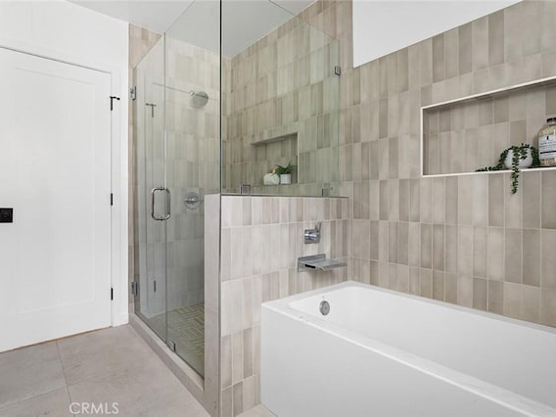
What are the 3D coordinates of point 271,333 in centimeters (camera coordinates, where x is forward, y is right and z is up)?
(164, -3, -64)

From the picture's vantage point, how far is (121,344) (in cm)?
240

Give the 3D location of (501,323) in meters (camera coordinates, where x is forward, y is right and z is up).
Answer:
(1.55, 1.06, -0.55)

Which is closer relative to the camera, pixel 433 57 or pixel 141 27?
pixel 433 57

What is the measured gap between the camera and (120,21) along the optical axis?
2769 mm

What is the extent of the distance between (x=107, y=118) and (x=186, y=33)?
3.91ft

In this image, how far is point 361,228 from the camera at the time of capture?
2.27 meters

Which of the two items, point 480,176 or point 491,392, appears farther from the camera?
point 480,176

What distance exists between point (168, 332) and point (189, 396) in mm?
568

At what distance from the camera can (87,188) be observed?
8.52 feet

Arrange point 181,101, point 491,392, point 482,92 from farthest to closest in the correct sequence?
point 181,101 → point 482,92 → point 491,392

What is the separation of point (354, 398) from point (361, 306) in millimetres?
865

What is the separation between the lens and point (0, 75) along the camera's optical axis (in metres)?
2.22

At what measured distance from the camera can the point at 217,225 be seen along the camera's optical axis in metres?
1.59

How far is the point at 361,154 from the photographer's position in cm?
226

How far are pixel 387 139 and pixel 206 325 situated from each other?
159 centimetres

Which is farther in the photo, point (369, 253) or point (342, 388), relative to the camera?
point (369, 253)

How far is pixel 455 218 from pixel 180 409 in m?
1.81

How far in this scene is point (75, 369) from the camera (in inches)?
79.5

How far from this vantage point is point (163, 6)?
2.62 meters

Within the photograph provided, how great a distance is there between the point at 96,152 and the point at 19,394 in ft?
5.80

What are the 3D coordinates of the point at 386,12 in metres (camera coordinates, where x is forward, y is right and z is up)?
(2.12, 0.71, 1.29)

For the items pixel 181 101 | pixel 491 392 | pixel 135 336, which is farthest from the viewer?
pixel 135 336
